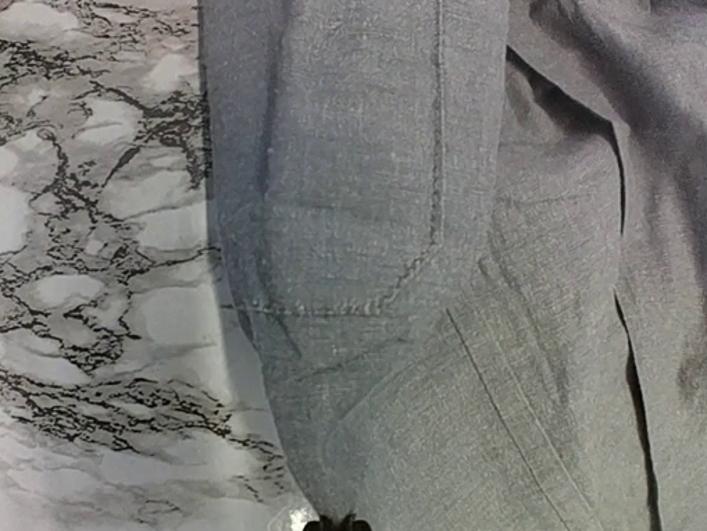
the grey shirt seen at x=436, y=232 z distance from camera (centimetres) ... 13.0
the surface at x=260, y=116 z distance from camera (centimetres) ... 12.3
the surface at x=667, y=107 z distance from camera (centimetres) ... 16.9
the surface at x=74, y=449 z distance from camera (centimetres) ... 11.1
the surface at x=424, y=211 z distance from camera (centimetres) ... 12.8
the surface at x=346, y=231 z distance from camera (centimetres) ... 12.4
